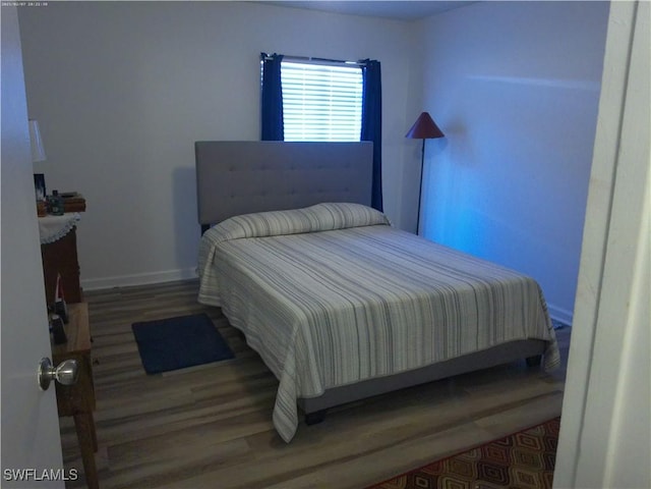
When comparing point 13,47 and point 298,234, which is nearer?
point 13,47

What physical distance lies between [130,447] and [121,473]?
17 cm

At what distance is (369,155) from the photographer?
15.1 ft

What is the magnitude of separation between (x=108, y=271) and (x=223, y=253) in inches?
57.7

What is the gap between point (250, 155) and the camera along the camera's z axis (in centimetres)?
409

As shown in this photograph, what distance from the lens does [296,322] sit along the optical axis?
2229mm

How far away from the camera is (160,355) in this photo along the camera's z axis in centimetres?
304

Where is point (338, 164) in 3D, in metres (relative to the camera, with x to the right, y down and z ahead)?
(0.12, -0.74, 4.48)

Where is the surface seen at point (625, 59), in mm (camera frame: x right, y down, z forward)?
(384, -237, 618)

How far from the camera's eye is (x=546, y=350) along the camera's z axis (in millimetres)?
2893

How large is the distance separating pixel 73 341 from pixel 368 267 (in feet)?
5.59

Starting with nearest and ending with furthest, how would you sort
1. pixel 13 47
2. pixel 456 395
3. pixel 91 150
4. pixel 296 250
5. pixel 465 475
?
1. pixel 13 47
2. pixel 465 475
3. pixel 456 395
4. pixel 296 250
5. pixel 91 150

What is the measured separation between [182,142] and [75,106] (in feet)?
2.82

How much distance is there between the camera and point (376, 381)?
242cm

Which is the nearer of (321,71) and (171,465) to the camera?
(171,465)

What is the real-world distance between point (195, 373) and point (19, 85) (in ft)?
7.20

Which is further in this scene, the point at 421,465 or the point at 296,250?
the point at 296,250

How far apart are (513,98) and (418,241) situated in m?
1.47

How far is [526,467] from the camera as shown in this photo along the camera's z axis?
6.93ft

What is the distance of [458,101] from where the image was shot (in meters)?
4.46

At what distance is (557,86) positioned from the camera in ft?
11.6

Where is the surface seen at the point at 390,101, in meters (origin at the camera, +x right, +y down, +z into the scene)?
(0.67, -1.48, 5.00)

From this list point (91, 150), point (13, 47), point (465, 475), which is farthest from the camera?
point (91, 150)
